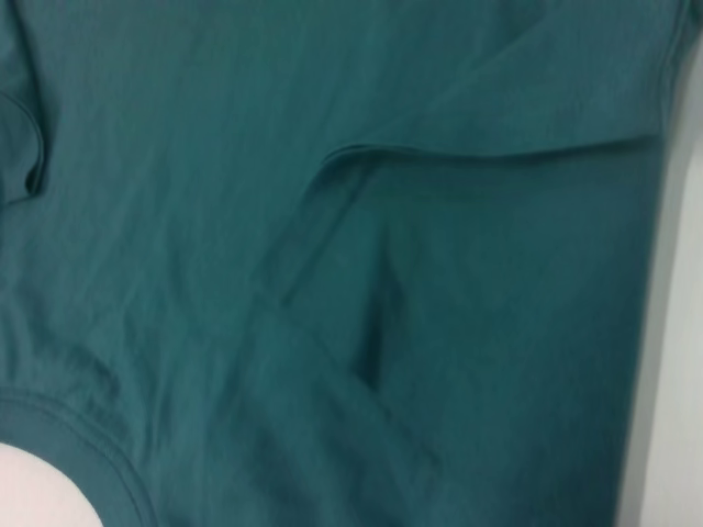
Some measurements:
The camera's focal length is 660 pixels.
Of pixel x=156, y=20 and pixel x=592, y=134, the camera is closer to pixel x=592, y=134.
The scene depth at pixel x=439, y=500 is 21.9 centimeters.
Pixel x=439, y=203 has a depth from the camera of 24.7 centimeters.
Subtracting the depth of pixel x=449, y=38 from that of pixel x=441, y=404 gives -3.8 centimeters.
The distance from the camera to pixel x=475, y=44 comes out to 25.7 centimeters.
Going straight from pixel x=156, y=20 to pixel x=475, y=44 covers 20.1 centimeters.
